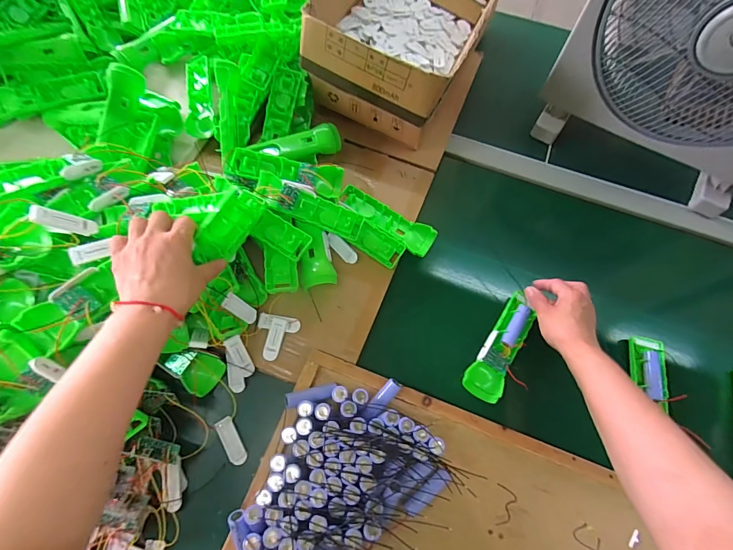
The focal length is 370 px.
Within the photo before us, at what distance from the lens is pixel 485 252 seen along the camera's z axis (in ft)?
3.666

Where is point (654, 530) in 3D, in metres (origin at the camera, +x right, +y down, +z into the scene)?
(0.239, 0.211, 0.306)

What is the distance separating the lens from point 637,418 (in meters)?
0.343

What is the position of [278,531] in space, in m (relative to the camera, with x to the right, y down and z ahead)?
(-0.090, 0.262, 0.378)

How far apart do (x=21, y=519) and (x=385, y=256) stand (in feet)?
1.451

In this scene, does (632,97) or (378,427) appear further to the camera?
(632,97)

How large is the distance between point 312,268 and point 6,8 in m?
0.712

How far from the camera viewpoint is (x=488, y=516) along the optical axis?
444mm

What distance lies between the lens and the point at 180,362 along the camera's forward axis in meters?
0.478

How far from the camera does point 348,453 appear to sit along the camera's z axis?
404mm

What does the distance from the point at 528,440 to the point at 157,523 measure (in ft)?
1.478

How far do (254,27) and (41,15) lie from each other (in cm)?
43.0

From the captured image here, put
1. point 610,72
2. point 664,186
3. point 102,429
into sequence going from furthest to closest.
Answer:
point 664,186
point 610,72
point 102,429

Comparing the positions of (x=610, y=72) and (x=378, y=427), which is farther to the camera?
(x=610, y=72)

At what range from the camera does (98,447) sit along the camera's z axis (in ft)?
0.875

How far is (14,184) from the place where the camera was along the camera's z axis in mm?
440

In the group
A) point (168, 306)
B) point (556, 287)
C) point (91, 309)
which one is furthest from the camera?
point (556, 287)

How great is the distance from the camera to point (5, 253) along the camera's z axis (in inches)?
15.49

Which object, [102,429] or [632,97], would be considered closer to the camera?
[102,429]

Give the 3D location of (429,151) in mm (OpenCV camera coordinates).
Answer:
(110, -215, 644)

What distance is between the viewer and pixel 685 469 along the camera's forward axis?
298 mm

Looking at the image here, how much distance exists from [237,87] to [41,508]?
0.570 meters

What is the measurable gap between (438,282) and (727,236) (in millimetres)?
495
